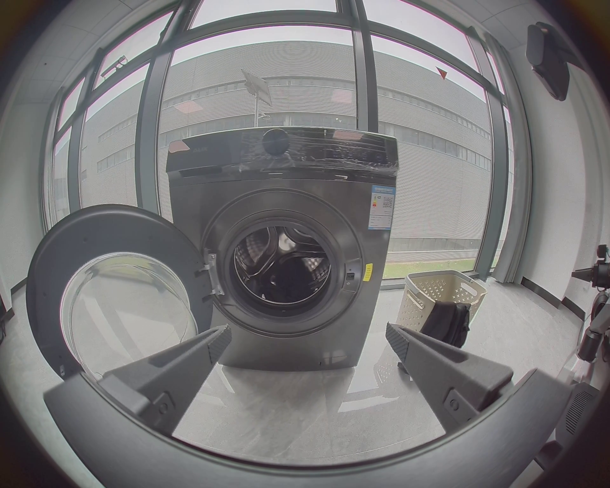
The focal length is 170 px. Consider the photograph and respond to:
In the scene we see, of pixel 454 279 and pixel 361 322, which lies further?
pixel 454 279

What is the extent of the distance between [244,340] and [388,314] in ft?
2.74

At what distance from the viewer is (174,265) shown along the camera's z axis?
30.5 centimetres

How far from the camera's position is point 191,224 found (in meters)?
0.38

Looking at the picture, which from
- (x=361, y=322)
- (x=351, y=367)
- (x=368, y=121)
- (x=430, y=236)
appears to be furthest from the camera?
(x=430, y=236)

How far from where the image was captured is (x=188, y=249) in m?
0.33

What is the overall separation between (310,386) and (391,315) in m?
0.66

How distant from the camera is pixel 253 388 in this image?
0.49 metres

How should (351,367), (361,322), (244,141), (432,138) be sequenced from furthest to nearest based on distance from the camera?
(432,138) > (351,367) > (361,322) > (244,141)

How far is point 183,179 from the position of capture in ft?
1.11

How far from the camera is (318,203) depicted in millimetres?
377

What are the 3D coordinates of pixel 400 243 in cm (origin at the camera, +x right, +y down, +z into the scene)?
(72.0, -0.5, 113.8)

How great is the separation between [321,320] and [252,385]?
0.41 metres

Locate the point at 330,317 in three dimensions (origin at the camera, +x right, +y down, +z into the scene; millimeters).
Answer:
(81, 230, 486)

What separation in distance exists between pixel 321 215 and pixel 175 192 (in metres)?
0.38

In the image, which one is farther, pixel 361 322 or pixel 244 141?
pixel 361 322

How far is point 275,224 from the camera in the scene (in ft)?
1.28

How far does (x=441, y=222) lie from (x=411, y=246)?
34.6cm

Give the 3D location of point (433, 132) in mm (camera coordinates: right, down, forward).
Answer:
(951, -822, 874)

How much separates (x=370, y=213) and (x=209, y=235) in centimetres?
41.0

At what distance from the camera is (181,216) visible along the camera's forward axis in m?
0.37

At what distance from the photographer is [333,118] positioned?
85.1cm
